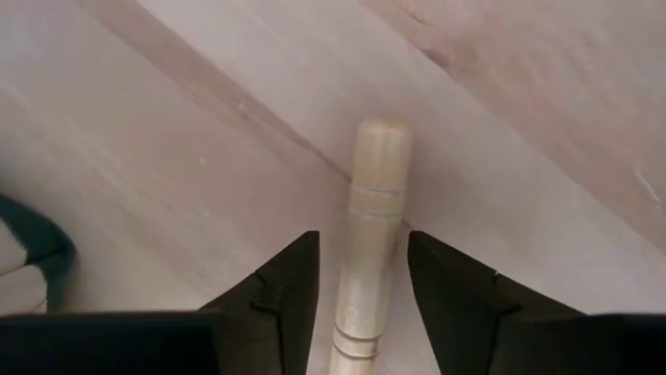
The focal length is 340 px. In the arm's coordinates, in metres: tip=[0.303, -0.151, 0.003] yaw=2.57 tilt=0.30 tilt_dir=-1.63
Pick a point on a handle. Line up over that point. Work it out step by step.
Handle: at (362, 245)
Going straight down, the gripper lands at: (366, 249)
Error right in the picture ≈ -0.002 m
Error up in the picture ≈ 0.003 m
Picture right, in the arm's axes = (cos(yaw), sin(yaw)) = (cos(2.57), sin(2.57)) = (-0.841, 0.541)
Picture up, in the arm's axes = (-sin(yaw), cos(yaw)) = (-0.541, -0.841)
Move = error right × picture right + error up × picture up = -0.002 × (-0.841, 0.541) + 0.003 × (-0.541, -0.841) = (0.000, -0.004) m
New position = tip + move = (0.303, -0.151) + (0.000, -0.004) = (0.303, -0.155) m
Distance to move = √(0.000² + (-0.004)²) = 0.004 m
Lined up already (within 0.02 m)? 0.004 < 0.02, so yes
